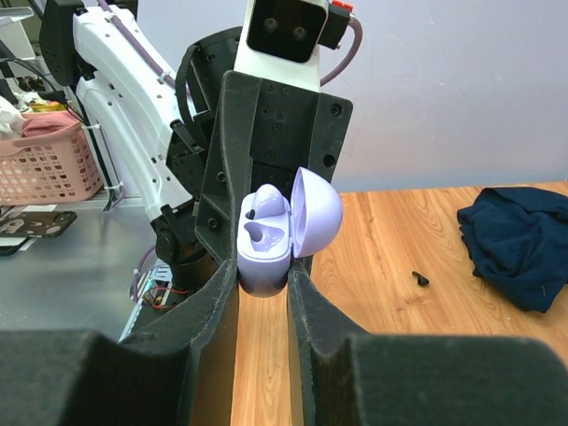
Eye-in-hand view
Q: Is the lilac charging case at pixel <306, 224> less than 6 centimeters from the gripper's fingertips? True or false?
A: true
